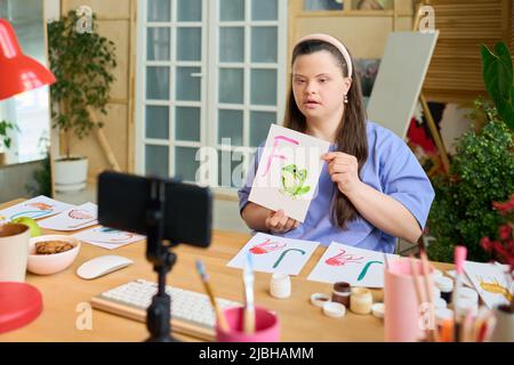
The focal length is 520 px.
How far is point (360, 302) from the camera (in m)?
1.04
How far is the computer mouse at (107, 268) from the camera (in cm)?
125.6
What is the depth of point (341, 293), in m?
1.08
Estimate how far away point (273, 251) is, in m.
1.39
